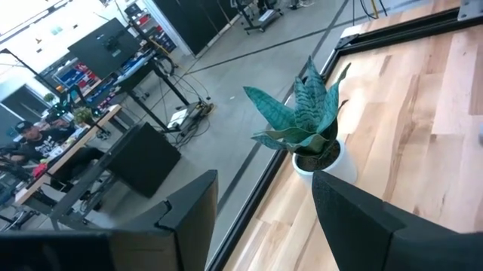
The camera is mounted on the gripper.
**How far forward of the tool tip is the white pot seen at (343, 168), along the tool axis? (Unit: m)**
0.272 metres

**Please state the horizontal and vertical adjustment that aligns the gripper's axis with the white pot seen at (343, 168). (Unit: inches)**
6.2 inches to the right and 5.3 inches down

